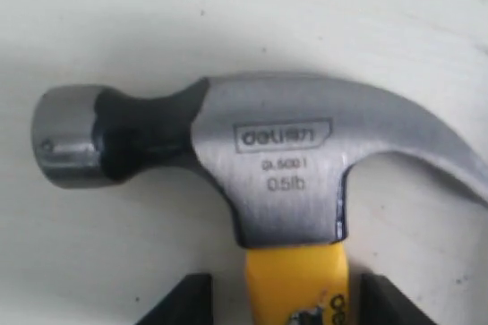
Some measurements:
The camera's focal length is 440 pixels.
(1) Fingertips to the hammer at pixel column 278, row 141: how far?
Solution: 0.053 meters
